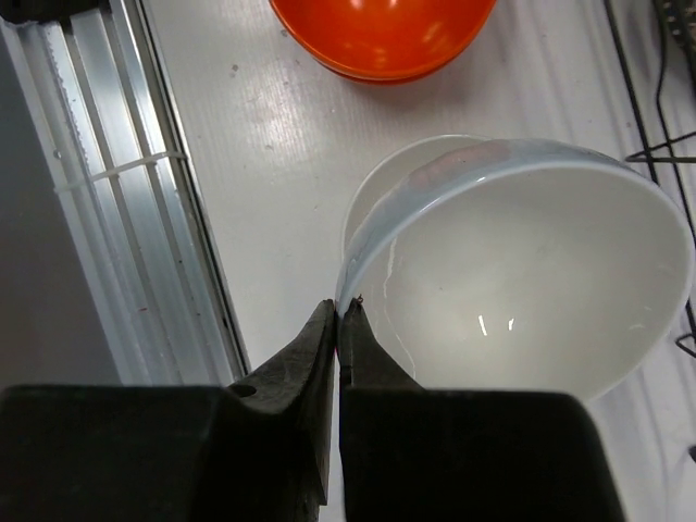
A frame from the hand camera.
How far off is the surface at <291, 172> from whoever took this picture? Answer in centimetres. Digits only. 28.8
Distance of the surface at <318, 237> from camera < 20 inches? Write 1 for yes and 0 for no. 1
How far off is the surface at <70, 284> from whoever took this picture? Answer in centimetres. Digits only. 31.7
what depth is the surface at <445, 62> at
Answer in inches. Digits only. 7.8
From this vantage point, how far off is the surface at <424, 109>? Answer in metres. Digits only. 0.272
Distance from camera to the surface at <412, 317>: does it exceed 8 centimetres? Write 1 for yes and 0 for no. 1
